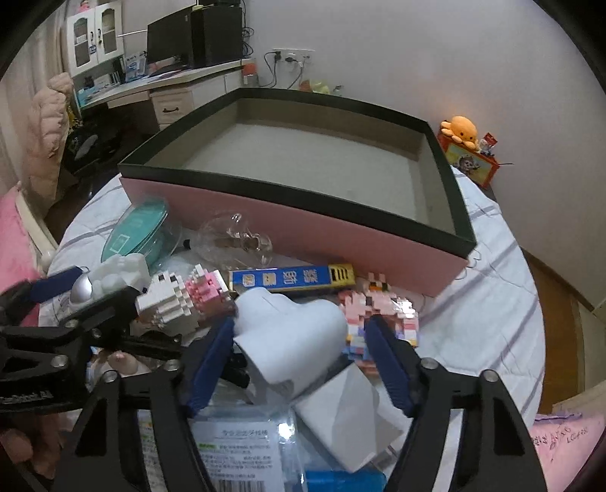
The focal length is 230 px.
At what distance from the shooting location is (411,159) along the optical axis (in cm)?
27.1

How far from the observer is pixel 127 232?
0.139m

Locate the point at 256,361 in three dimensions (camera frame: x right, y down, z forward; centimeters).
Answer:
(-1.7, 4.1, 8.6)

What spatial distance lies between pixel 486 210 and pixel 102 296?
380 millimetres

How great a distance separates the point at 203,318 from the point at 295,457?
93mm

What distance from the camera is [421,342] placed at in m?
0.133

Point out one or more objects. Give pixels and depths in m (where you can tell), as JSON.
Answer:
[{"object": "clear labelled packet", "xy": [242, 450]}, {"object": "orange plush octopus", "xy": [460, 129], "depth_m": 0.740}, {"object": "pink box", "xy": [303, 235], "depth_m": 0.146}, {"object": "white charger block", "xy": [345, 413], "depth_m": 0.094}, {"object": "blue tube", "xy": [341, 481]}, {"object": "pink brick donut", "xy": [386, 314]}]

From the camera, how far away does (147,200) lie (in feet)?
0.523

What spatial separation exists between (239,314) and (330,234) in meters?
0.070

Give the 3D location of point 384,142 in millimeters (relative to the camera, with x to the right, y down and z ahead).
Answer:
(122, -165, 284)

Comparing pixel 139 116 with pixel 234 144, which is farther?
pixel 139 116

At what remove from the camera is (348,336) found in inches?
4.66

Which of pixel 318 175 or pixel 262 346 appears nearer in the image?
pixel 262 346

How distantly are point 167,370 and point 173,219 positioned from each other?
0.145 meters

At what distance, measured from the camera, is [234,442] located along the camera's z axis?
69 millimetres

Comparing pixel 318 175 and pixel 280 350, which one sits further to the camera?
pixel 318 175

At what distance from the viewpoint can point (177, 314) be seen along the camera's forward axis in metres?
0.103

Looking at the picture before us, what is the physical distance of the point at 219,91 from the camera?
91.3 centimetres
